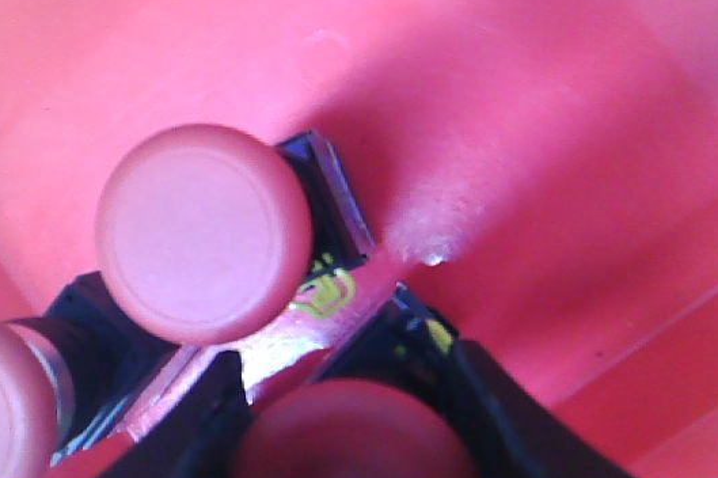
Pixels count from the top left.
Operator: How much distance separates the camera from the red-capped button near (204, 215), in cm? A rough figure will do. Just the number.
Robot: 11
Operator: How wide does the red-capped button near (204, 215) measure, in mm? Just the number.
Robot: 36
